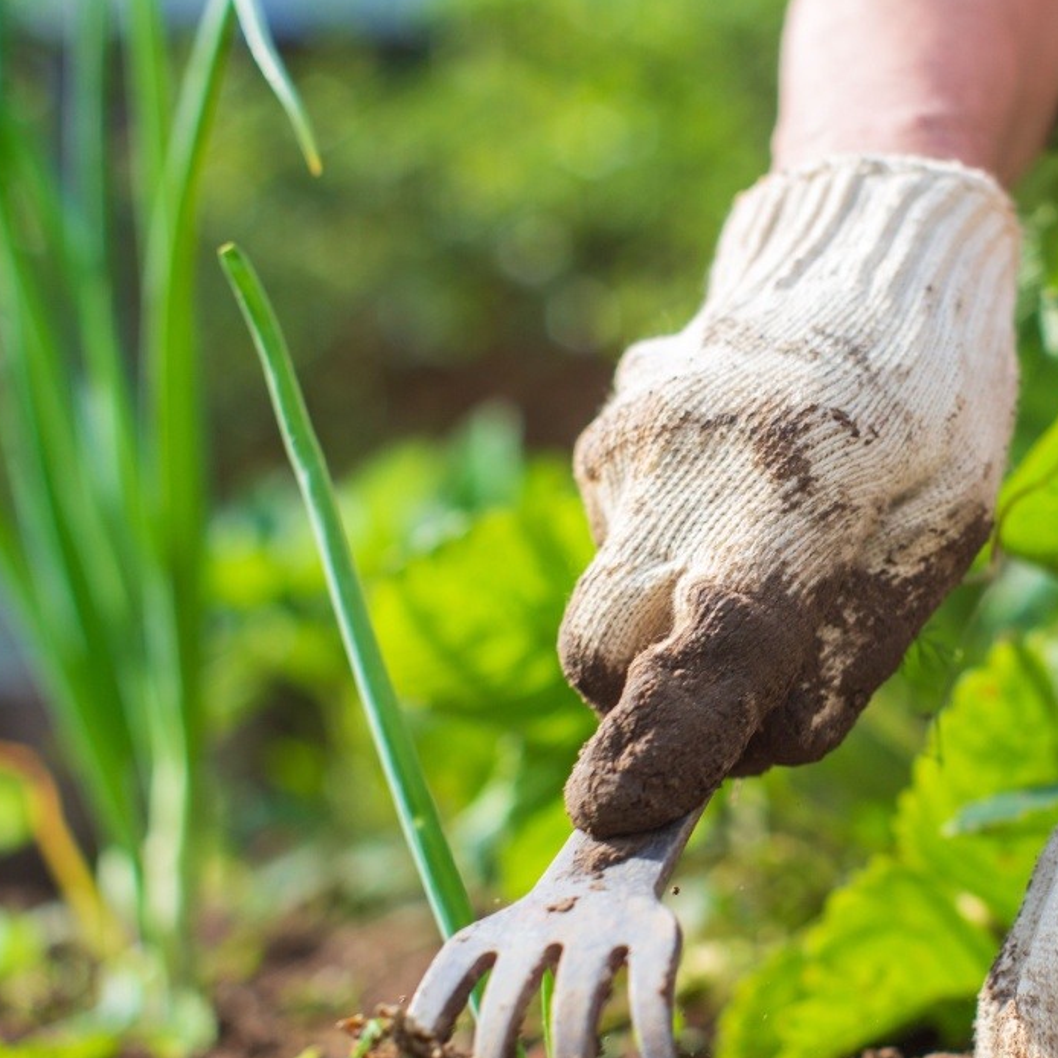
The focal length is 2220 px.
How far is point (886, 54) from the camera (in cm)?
76.7
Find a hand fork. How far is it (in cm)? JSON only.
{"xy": [587, 959], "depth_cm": 51.7}
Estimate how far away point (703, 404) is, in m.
0.620
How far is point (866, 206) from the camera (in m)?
0.691
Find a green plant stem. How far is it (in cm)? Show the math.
Position in the image: (351, 601)
Edges: (235, 246), (453, 933)
Span in the image = √((453 − 235)² + (933 − 246)²) = 721 px
Real span ≈ 19.9 cm
Distance from the camera = focal length × real span ÷ span in the image = 2220 × 19.9 ÷ 721 = 61.3 cm
